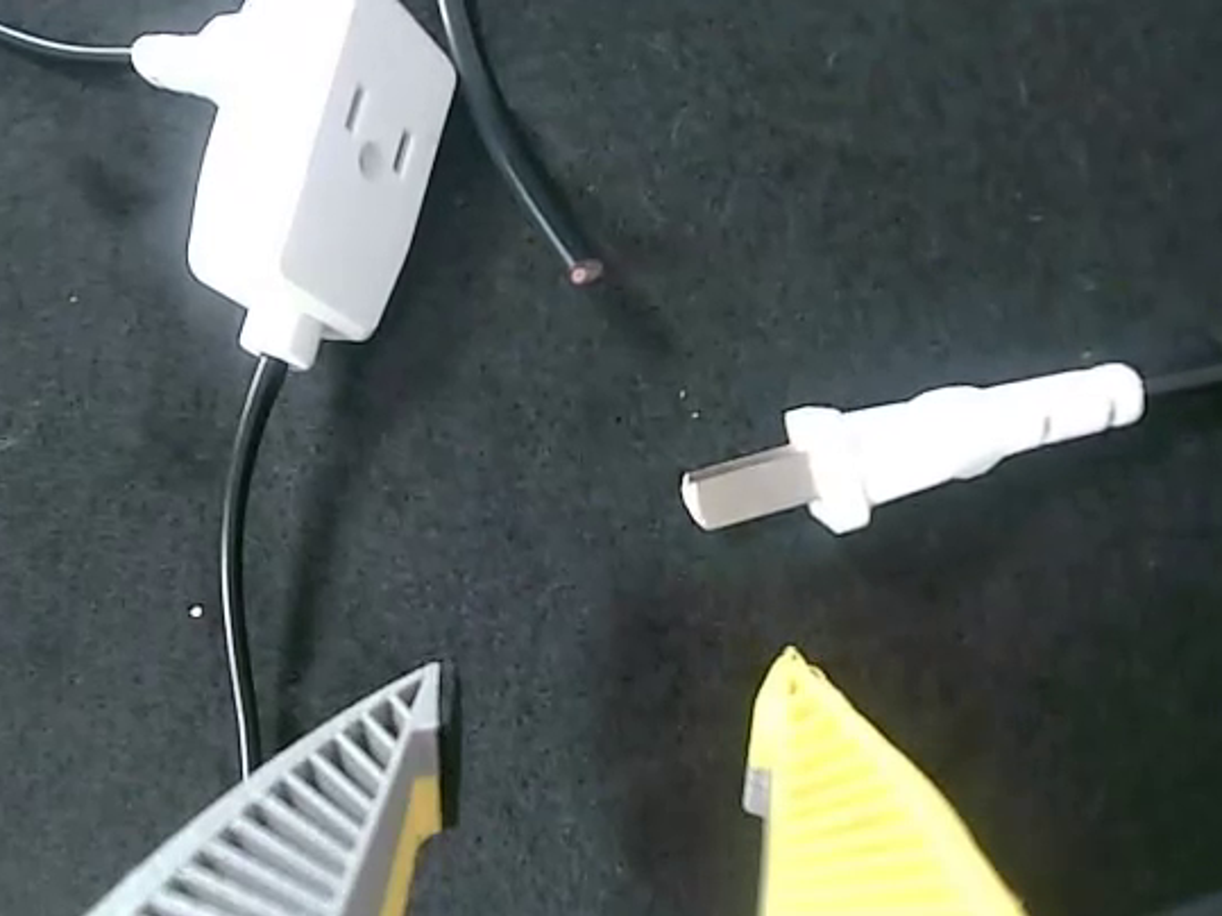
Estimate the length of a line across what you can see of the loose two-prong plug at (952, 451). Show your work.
True span: about 5.7 cm
Endpoints: (681, 491), (1132, 426)
Span in pixels = sqrt((1132 - 681)^2 + (491 - 426)^2) = 456 px
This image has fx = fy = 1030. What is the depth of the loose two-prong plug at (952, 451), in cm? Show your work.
Distance = focal length * true span / span in pixels = 1030 * 5.7 / 456 = 12.9 cm
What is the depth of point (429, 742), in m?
0.115
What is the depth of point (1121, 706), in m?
0.127
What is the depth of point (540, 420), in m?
0.159
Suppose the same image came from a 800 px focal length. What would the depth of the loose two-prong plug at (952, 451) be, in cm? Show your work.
Distance = focal length * true span / span in pixels = 800 * 5.7 / 456 = 10.0 cm
